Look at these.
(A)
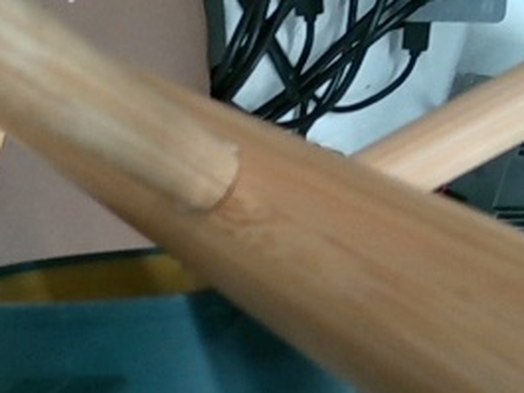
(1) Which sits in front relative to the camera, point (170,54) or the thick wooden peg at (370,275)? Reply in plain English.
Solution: The thick wooden peg at (370,275), by the look of it.
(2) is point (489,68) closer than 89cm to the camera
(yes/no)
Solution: Yes
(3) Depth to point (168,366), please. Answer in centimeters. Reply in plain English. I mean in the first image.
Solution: I'd say 10.1cm.
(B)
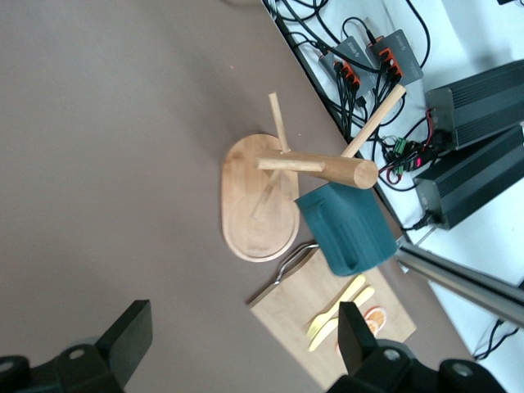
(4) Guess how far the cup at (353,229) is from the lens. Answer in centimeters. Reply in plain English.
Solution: The camera is 30.9cm from the cup at (353,229).
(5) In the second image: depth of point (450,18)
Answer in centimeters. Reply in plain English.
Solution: I'd say 61.4cm.
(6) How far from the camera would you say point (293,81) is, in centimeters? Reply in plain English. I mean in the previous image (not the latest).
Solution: Estimated at 41.3cm.
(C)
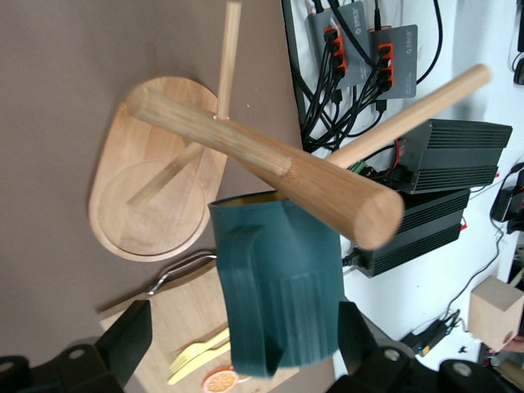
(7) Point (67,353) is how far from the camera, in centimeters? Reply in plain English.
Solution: The depth is 10.4cm.
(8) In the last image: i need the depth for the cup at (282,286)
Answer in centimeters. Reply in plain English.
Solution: Close to 16.2cm.
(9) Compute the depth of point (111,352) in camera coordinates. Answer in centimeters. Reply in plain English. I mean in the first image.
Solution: Its depth is about 10.0cm.
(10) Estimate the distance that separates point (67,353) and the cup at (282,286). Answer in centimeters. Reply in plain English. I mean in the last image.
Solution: 9.5cm
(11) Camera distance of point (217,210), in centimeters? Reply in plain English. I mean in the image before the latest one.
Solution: Estimated at 52.3cm.
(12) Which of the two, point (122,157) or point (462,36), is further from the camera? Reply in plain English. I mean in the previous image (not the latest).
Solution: I'd go with point (462,36).
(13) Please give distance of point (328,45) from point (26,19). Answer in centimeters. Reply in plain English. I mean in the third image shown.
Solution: Straight line: 28.3cm.
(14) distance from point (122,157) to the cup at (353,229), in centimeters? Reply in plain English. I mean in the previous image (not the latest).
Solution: That's roughly 34.4cm.
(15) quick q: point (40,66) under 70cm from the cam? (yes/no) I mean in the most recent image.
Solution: Yes
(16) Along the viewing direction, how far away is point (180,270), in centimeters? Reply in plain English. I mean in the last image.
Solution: Looks like 42.1cm.
